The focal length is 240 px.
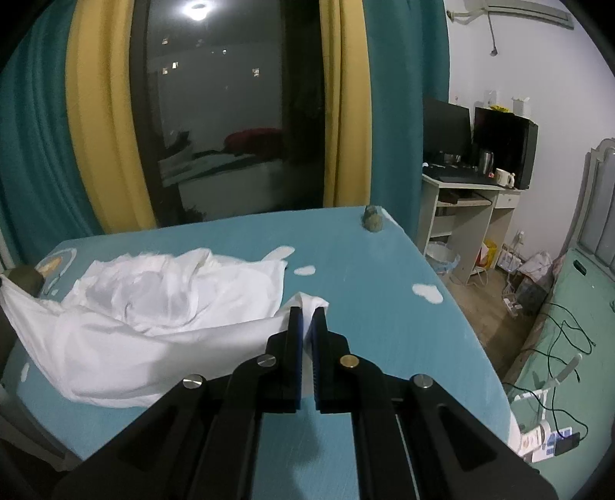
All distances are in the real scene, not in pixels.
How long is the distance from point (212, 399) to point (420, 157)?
1.040 metres

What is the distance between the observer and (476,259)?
1.183 metres

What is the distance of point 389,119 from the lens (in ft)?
2.502

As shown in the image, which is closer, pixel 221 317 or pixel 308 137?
pixel 221 317

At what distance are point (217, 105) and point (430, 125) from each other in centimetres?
105.1

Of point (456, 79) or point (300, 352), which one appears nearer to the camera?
point (300, 352)

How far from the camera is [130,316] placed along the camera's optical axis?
0.276 meters

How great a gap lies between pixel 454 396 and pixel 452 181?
0.947 metres

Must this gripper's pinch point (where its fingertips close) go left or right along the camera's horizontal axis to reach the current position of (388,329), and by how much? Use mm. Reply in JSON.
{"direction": "right", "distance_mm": 100}

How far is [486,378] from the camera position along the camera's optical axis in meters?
0.179

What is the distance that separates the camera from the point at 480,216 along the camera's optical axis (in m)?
1.059

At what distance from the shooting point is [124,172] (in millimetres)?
551

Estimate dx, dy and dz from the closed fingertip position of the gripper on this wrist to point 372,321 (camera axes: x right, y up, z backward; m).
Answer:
(0.084, -0.044, -0.147)

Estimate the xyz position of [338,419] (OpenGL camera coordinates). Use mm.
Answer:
(32, -150, -178)

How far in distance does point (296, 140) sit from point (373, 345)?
3.610 feet

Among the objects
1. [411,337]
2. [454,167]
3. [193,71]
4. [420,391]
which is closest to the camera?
[420,391]

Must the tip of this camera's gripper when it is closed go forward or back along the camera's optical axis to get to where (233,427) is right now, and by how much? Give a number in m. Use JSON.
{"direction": "back", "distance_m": 0.082}

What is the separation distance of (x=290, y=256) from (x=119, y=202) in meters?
0.643

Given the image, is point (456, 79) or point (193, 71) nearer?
point (193, 71)

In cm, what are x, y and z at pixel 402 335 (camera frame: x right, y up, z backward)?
(11.6, -9.4, -25.0)

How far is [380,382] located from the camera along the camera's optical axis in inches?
2.52

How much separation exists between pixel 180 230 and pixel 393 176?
0.789m

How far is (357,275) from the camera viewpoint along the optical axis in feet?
1.157

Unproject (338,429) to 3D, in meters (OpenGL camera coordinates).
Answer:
(0.031, -0.156, -0.169)

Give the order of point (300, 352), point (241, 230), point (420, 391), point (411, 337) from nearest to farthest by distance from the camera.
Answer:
1. point (420, 391)
2. point (300, 352)
3. point (411, 337)
4. point (241, 230)

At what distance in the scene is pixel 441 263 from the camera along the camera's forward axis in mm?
1074

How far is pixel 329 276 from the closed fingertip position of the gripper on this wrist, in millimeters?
234
